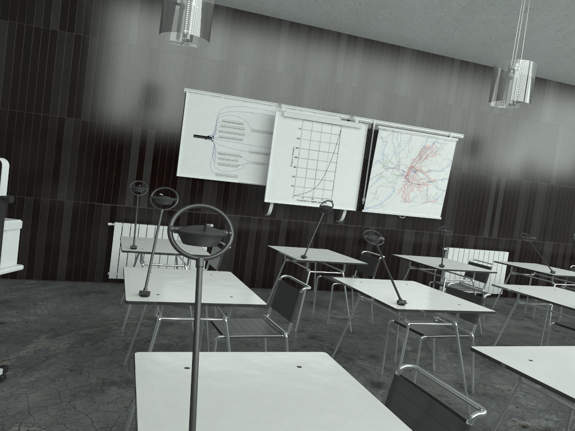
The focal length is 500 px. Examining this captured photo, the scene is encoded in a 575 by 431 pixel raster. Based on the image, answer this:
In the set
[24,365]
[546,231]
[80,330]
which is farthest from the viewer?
[546,231]

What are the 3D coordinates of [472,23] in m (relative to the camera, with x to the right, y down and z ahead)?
(2.23, -2.31, 6.01)

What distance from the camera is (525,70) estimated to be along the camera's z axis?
14.5ft

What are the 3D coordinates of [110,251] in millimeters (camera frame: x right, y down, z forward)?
(-1969, 396, 5534)

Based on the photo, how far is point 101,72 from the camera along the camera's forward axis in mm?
5359

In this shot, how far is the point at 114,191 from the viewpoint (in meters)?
5.48

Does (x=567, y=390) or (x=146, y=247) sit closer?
(x=567, y=390)

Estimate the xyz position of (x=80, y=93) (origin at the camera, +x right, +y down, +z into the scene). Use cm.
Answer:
(-220, -130, 530)

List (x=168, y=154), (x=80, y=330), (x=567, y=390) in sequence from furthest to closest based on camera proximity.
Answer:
(x=168, y=154) > (x=80, y=330) > (x=567, y=390)

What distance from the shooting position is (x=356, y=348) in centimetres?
417

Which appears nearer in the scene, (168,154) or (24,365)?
(24,365)

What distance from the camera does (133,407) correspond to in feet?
8.04

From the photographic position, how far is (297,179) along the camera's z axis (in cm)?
592

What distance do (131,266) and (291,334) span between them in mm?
2192

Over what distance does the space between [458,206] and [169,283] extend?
518 cm

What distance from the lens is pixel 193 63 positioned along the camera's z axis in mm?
5665

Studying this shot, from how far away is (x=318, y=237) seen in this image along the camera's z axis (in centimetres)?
632

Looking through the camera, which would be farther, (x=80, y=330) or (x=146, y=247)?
(x=146, y=247)

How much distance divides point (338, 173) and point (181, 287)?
12.0 feet

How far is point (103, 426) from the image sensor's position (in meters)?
2.48

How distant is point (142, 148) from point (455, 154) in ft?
13.6

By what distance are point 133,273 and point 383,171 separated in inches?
163

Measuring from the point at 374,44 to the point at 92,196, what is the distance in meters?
3.91
